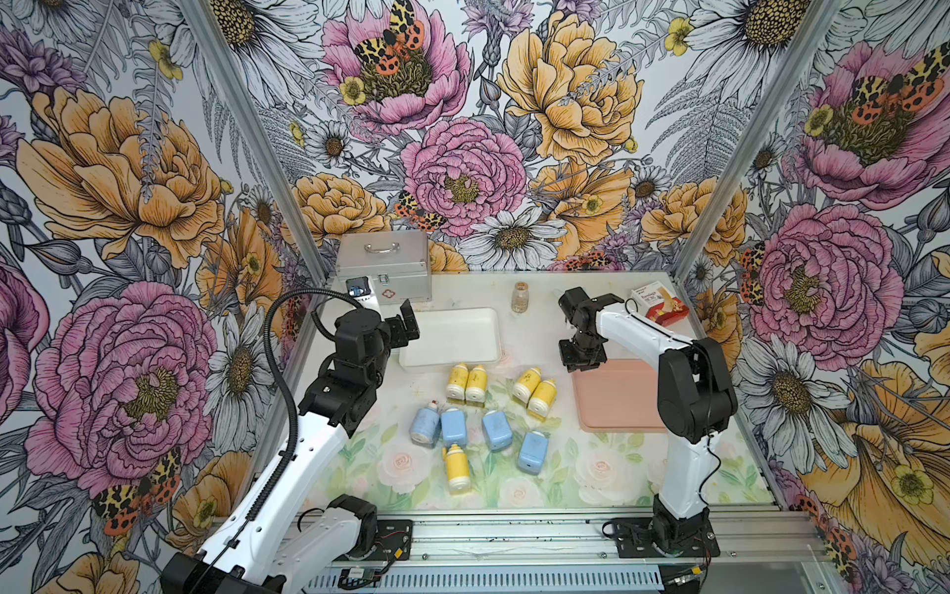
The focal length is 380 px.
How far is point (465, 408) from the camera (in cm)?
94.3
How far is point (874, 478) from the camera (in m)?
0.66
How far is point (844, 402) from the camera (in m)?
0.71
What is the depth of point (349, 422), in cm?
51.8
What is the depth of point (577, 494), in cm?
81.4
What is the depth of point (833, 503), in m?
0.73
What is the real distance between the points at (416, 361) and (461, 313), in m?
0.20
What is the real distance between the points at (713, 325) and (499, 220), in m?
0.70
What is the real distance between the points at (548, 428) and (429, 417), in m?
0.29
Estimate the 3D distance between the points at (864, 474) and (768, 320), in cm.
34.6
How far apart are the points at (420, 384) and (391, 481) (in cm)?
24.0
